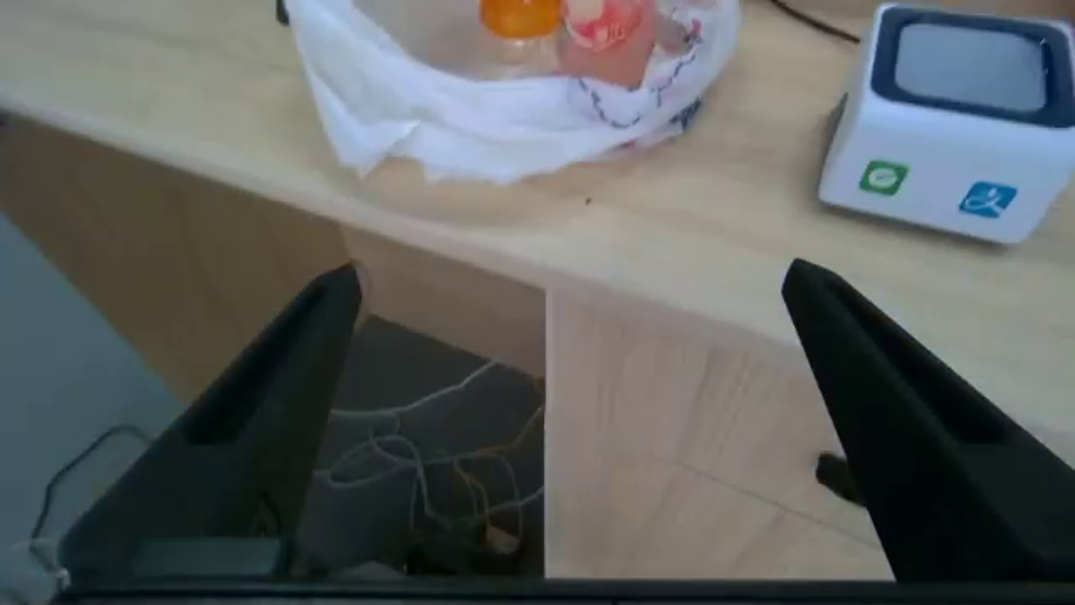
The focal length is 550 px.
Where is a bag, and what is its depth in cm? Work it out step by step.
Location: (498, 131)
Endpoints: (313, 91), (702, 91)
Span in pixels = 702 - 313 = 389 px
Actual span ~ 22.9 cm
Depth = focal length * actual span / span in pixels = 550 * 22.9 / 389 = 32.4 cm
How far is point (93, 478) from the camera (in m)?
1.216
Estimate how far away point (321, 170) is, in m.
0.362
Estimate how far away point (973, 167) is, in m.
0.266
